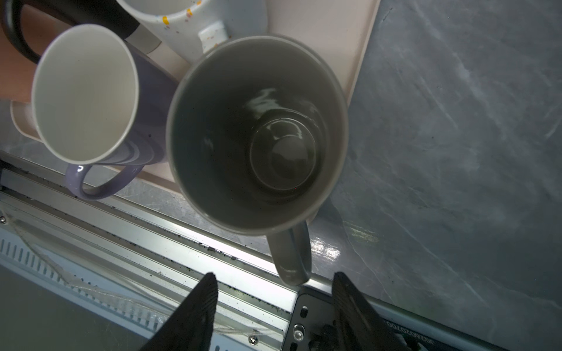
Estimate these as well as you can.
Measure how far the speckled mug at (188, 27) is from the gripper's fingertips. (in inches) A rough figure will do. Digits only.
5

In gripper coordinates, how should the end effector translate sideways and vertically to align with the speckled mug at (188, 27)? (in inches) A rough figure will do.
left 2, up 4

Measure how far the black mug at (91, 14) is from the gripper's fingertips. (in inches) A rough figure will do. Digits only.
9

